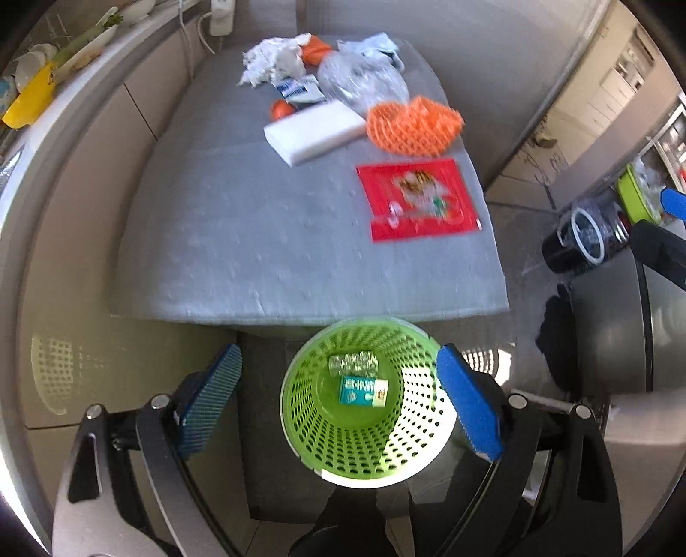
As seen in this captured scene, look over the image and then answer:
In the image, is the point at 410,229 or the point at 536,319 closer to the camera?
the point at 410,229

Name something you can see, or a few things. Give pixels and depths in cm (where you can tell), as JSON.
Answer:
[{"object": "round green perforated plastic basket", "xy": [300, 422], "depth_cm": 38.6}, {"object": "orange foam net sleeve", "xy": [413, 124]}, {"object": "grey table", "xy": [240, 240], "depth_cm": 23.4}, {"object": "white rectangular foam block", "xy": [315, 133], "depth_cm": 24.9}, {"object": "crumpled silver foil wrapper", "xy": [353, 363], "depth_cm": 59.5}, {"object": "flat red printed plastic packet", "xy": [418, 199], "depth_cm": 23.9}]

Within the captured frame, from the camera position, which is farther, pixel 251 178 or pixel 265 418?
pixel 265 418

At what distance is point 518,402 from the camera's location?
6.2 cm

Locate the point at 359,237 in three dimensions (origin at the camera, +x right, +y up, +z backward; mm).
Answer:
(20, 39, -239)

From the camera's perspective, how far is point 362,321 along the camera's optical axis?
22.4 centimetres

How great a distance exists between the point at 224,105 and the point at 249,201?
0.642ft

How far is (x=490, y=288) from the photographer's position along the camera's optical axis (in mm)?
230

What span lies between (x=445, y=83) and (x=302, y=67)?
0.476 m

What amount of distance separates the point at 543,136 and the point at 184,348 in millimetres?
2252

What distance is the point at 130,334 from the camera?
29.8 centimetres

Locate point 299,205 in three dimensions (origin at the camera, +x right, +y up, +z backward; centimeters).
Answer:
(-3.7, 7.1, -24.6)

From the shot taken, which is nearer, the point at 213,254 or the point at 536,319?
the point at 213,254

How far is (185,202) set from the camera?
24.6cm

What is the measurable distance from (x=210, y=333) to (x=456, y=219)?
0.615 m

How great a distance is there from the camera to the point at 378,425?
53.6 centimetres

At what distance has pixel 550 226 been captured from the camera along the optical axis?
3.607 feet

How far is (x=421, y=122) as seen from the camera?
0.229 metres
